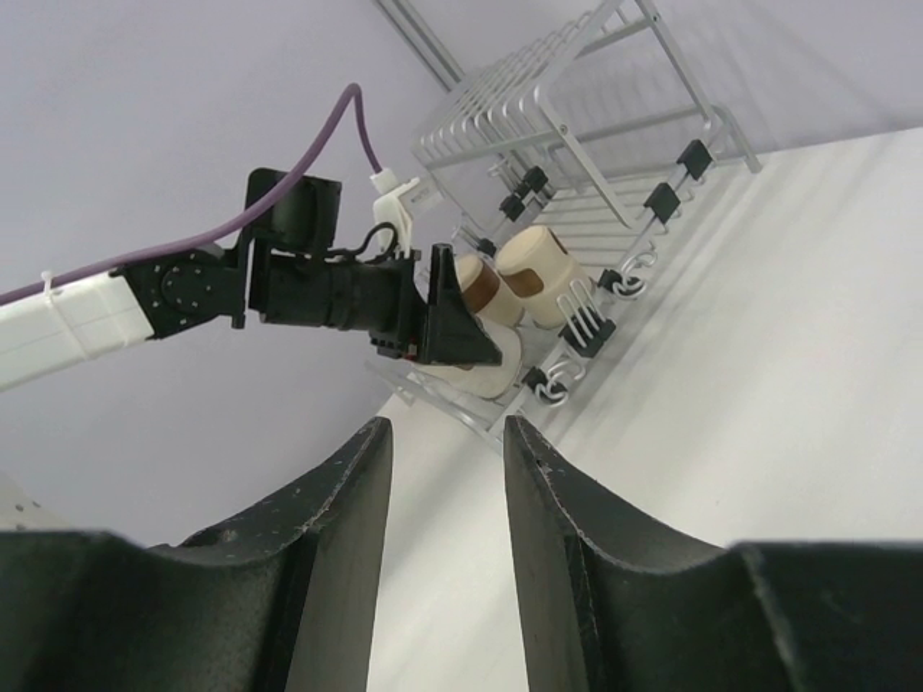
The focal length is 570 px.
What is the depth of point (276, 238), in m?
0.408
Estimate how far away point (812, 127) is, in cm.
56.6
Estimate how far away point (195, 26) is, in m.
0.714
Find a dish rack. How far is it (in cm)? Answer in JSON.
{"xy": [524, 123], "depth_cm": 51.9}
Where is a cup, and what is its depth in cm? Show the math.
Pixel: (537, 267)
Opposite edges: (517, 296), (570, 256)
Size in the image = √((570 - 517)² + (296 - 256)²) = 66 px
Actual size ≈ 6.5 cm
Distance from the camera = focal length · actual size / size in the image = 570 · 6.5 / 66 = 56.1 cm
